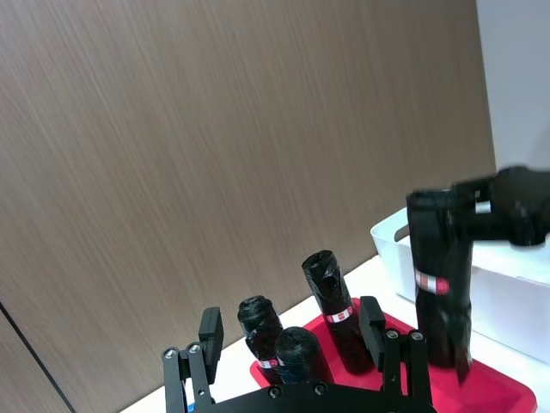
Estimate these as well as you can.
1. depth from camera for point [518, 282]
roughly 35.3cm
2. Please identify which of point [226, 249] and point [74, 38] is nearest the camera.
point [74, 38]
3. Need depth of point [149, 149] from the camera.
roughly 48.6cm
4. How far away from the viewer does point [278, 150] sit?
roughly 57.6cm
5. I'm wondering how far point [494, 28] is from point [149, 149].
roughly 76.4cm
